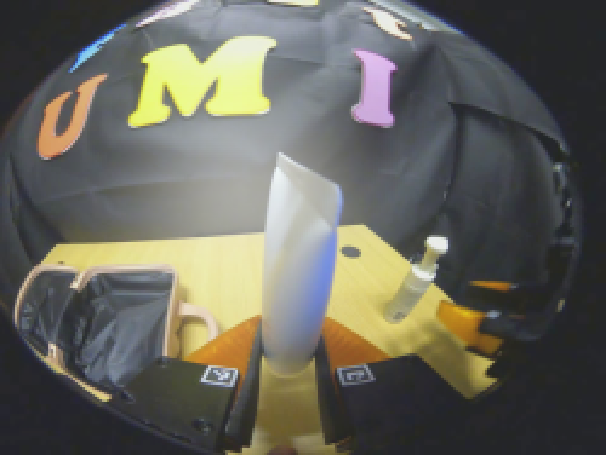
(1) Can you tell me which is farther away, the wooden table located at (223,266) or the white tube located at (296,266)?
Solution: The wooden table
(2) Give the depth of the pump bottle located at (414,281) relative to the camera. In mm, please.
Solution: 231mm
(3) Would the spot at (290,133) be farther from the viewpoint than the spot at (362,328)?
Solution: Yes
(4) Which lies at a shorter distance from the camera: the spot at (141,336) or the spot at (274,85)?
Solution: The spot at (141,336)
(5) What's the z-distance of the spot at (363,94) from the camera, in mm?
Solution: 415mm
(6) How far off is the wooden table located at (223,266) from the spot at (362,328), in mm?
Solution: 314mm
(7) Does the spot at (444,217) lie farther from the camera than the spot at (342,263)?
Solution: Yes
